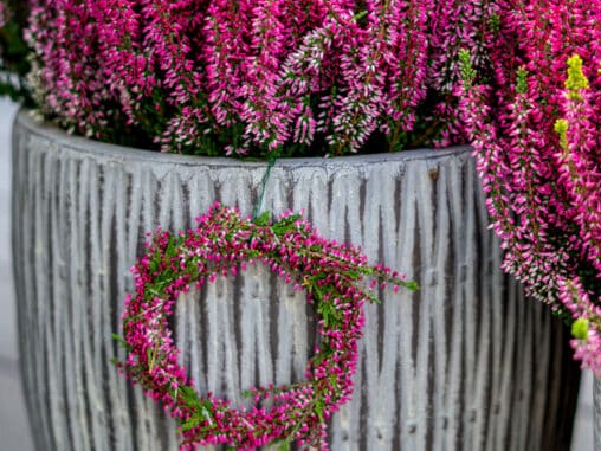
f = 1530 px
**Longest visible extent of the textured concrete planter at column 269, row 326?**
14.0 inches.

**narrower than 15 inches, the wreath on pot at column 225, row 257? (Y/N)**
Y.

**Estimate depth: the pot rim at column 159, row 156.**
37.8 inches.

